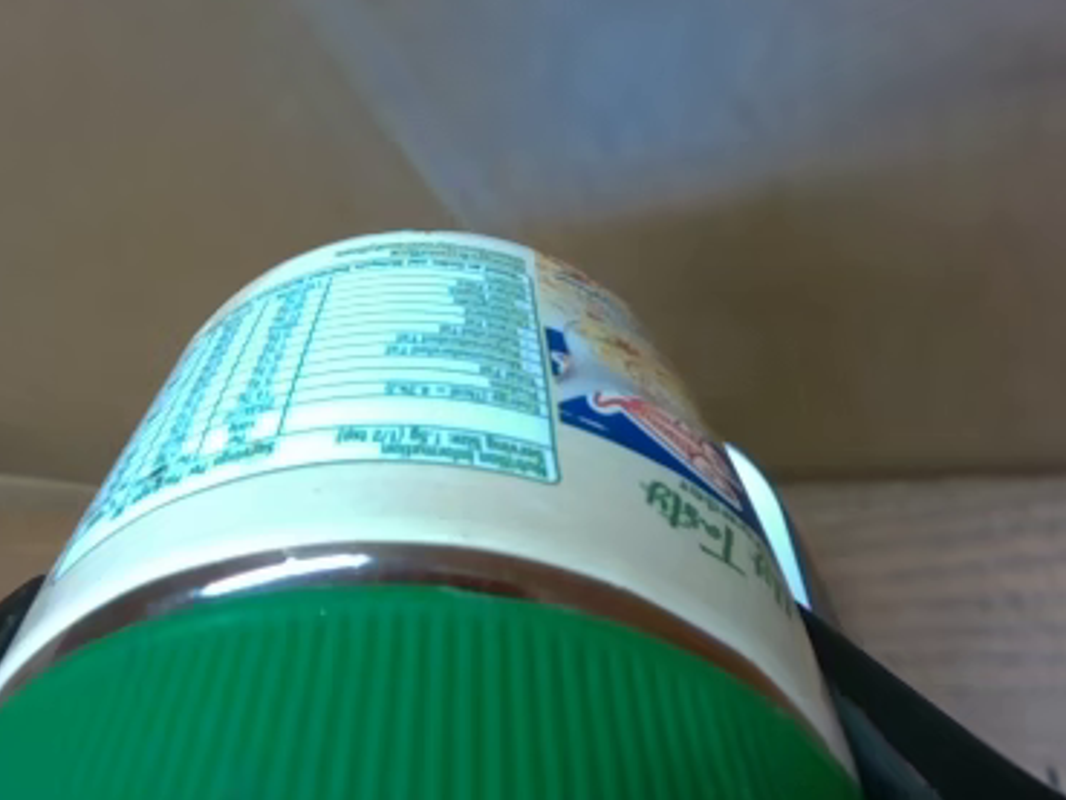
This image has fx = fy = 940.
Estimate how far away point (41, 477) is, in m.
0.519
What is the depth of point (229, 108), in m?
0.223
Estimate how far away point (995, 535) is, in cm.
23.5
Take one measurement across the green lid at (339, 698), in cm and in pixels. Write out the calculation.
Real span ≈ 5.0 cm
Edge pixels: (13, 698), (761, 698)
Span in the image = 761 - 13 = 748 px
